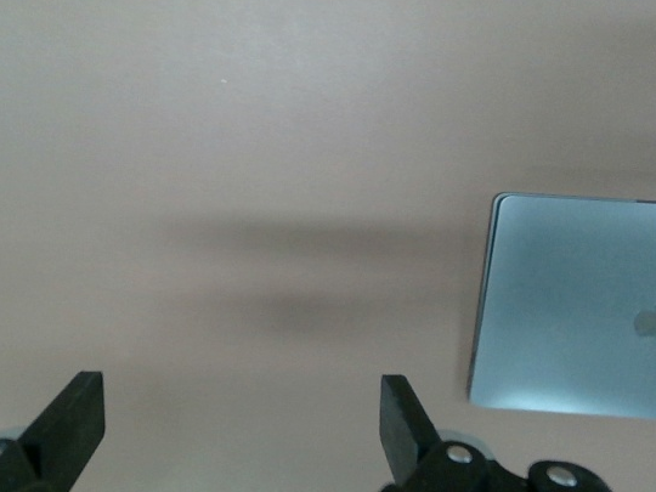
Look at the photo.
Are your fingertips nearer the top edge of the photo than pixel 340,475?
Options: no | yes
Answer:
yes
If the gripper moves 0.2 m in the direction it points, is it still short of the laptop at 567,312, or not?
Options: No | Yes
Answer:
Yes
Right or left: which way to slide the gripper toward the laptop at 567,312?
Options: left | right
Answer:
right
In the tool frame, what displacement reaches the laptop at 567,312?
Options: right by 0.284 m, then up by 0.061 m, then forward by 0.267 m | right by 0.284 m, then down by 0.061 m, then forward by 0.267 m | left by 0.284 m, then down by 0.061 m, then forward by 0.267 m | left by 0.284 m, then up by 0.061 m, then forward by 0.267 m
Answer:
right by 0.284 m, then down by 0.061 m, then forward by 0.267 m
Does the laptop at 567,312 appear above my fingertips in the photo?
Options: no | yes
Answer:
yes
